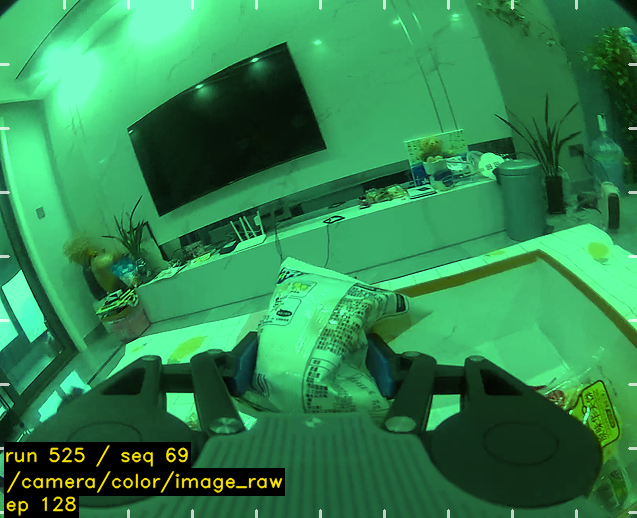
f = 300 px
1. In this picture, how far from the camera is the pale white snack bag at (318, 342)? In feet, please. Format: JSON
{"result_ft": 0.3}
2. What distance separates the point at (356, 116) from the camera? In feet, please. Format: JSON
{"result_ft": 4.9}
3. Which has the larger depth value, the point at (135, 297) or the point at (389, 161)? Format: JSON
{"result": "point at (135, 297)"}
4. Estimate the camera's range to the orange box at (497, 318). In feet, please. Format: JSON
{"result_ft": 1.0}
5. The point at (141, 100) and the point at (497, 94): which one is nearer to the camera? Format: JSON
{"result": "point at (497, 94)"}
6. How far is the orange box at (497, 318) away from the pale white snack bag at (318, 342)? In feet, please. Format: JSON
{"result_ft": 1.0}
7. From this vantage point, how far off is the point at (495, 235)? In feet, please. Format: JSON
{"result_ft": 4.6}
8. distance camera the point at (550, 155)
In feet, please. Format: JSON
{"result_ft": 4.1}
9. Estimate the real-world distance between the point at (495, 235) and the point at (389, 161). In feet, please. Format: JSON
{"result_ft": 2.4}
